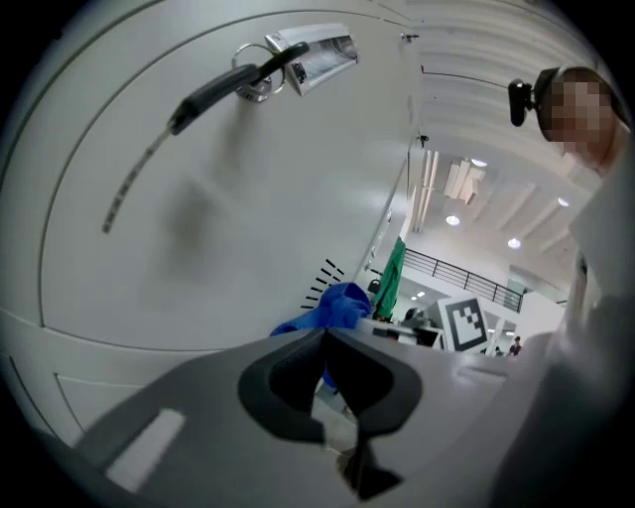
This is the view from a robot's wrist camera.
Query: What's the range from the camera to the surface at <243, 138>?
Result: Approximately 5.6 centimeters
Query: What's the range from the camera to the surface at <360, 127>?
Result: Approximately 12.3 centimeters
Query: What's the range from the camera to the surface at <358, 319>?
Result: Approximately 14.6 centimeters
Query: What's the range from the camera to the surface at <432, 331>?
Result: Approximately 11.5 centimeters
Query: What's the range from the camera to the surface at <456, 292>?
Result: Approximately 428.7 centimeters
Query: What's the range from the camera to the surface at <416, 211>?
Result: Approximately 488.6 centimeters
